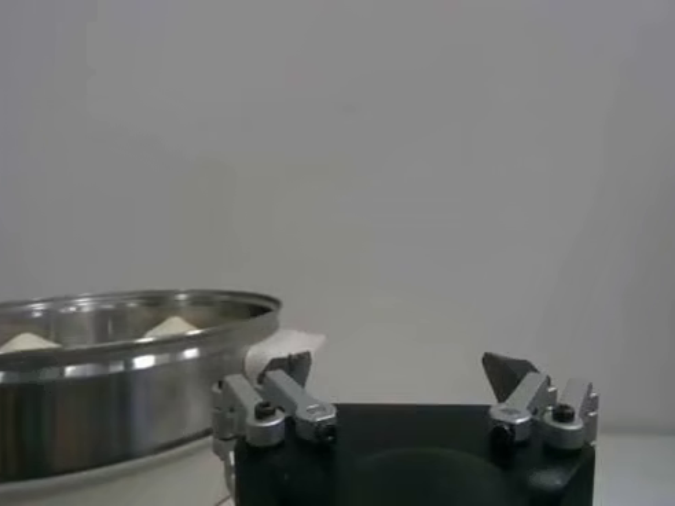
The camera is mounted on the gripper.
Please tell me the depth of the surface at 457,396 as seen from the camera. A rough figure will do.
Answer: 25 in.
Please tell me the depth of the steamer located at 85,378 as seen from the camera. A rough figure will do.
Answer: 11 in.
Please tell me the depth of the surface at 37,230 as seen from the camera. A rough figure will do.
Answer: 32 in.
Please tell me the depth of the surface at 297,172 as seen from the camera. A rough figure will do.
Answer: 27 in.
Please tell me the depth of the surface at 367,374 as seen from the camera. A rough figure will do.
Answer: 27 in.
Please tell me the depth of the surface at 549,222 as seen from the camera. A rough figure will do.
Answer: 24 in.
